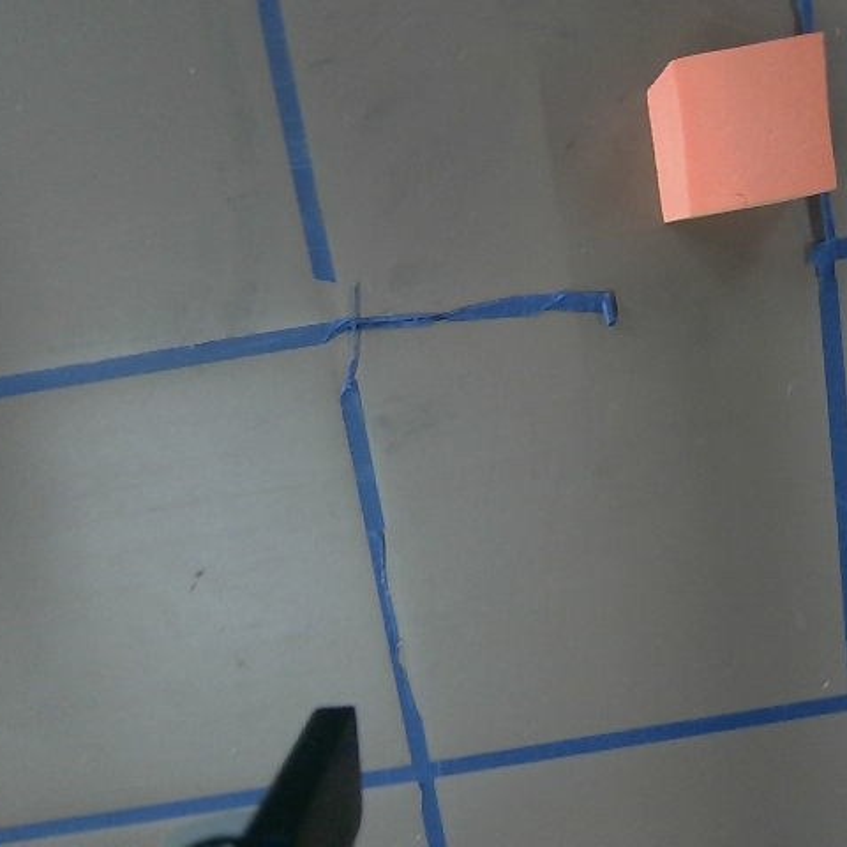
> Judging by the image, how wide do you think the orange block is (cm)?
7.5 cm
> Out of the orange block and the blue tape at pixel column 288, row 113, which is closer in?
the orange block
